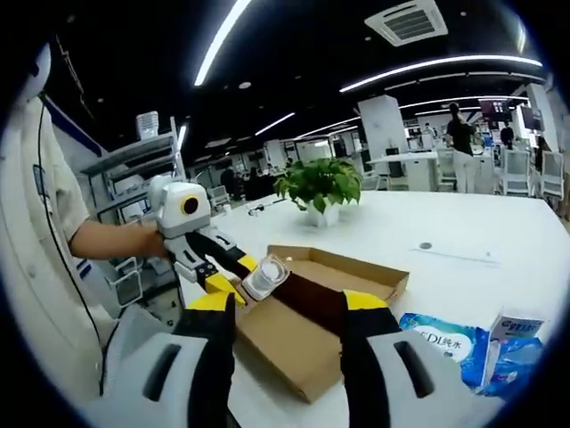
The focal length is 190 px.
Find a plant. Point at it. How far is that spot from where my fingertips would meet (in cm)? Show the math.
Where the fingertips would meet: pixel (301, 287), depth ≈ 12.8 cm
Plant: pixel (331, 178), depth ≈ 70.4 cm
Forward = object depth - fingertip depth = 70.4 - 12.8 = 57.6 cm
Right of the fingertips ≈ 16.5 cm
Down from the fingertips ≈ -17.8 cm
Total distance = √(forward² + right² + down²) = √(57.6² + 16.5² + (-17.8)²) = 62.5 cm
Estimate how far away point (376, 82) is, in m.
3.59
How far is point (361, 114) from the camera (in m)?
4.98
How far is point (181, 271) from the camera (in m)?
0.19
